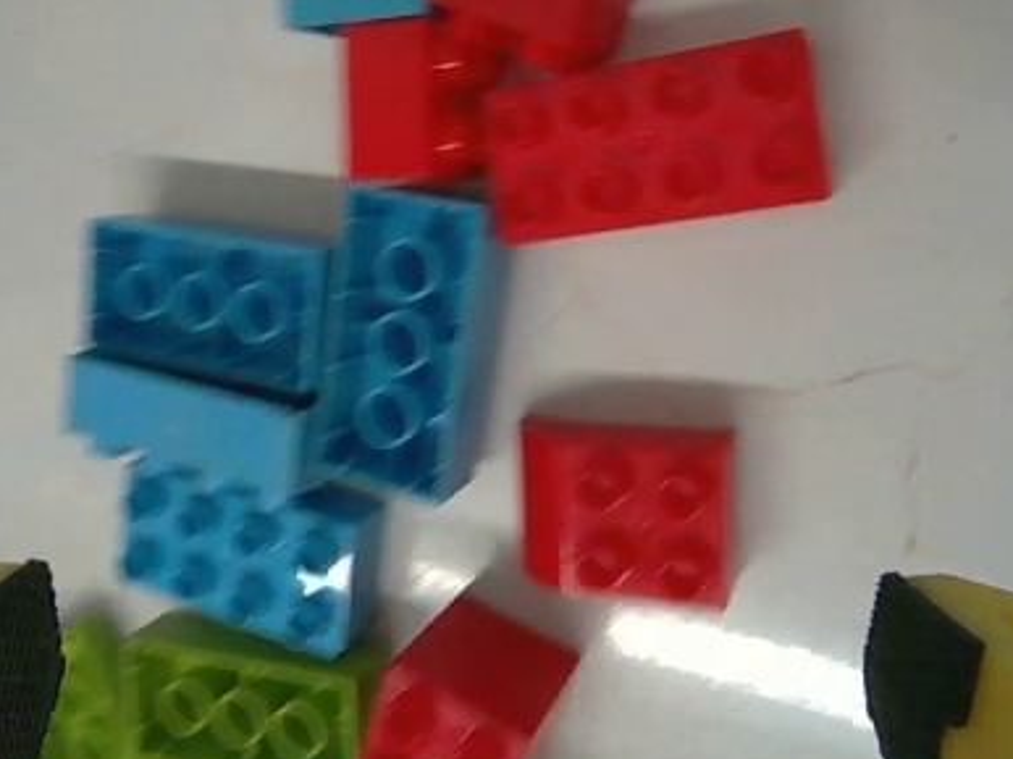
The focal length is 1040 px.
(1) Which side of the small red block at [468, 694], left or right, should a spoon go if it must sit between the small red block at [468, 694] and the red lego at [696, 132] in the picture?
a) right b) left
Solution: a
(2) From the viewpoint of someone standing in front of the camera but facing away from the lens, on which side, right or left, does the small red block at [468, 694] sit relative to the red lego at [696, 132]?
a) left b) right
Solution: a
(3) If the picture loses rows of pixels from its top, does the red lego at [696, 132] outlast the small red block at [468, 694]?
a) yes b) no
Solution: b
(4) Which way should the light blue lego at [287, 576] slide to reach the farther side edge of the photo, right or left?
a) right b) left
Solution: a
